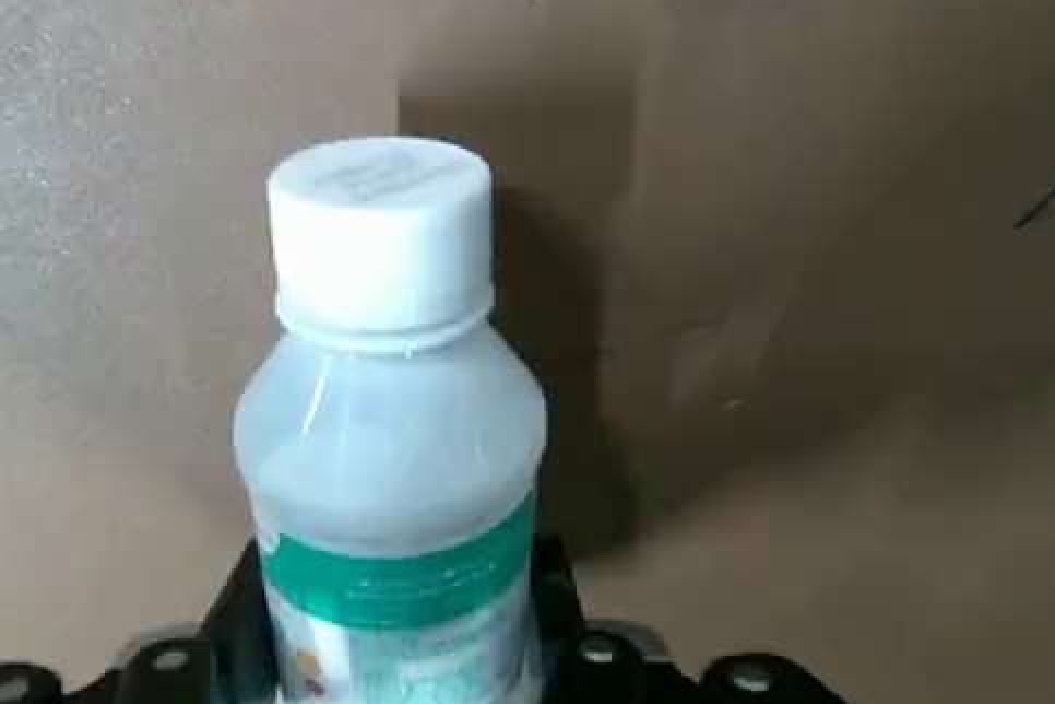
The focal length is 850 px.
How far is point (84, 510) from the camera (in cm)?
17.2
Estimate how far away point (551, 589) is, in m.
0.126
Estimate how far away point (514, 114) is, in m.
0.128
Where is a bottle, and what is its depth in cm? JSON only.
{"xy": [389, 429], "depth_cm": 10.7}
